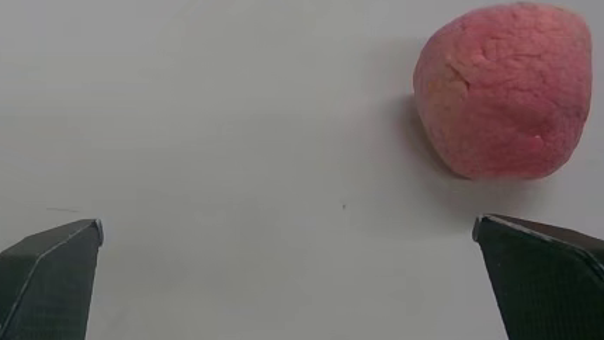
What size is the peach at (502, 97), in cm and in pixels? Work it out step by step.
True size ≈ 5.9 cm
Opposite edges: (502, 6), (502, 177)
Size in the image = 177 − 6 = 171 px
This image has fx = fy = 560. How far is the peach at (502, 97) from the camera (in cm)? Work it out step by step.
Depth = focal length × true size ÷ size in the image = 560 × 5.9 ÷ 171 = 19.3 cm
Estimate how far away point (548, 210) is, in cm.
20.3
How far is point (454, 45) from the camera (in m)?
0.194
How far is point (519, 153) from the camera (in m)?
0.182
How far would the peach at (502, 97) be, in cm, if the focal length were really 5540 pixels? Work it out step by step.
Depth = focal length × true size ÷ size in the image = 5540 × 5.9 ÷ 171 = 191.1 cm
